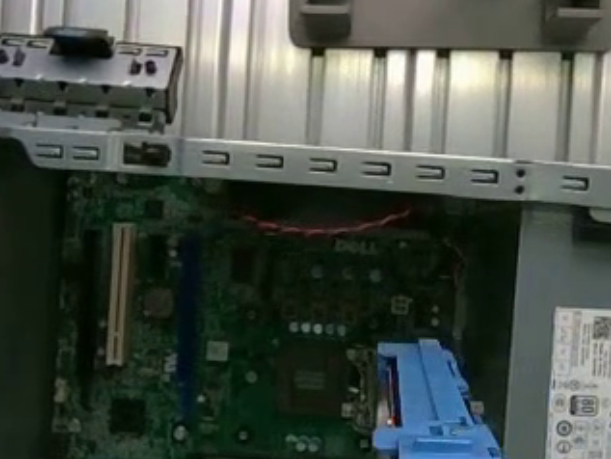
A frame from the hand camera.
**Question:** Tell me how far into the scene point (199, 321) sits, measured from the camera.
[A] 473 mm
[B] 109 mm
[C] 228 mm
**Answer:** [A]

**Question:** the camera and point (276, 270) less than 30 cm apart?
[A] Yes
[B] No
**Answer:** [B]

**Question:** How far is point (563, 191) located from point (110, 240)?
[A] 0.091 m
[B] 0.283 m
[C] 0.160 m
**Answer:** [B]

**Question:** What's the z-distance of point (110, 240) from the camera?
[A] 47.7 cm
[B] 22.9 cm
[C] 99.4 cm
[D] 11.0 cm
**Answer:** [A]

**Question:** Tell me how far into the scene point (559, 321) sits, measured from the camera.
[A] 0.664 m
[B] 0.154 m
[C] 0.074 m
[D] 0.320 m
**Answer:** [D]

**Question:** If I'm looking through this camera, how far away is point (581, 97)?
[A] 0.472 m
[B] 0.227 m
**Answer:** [A]

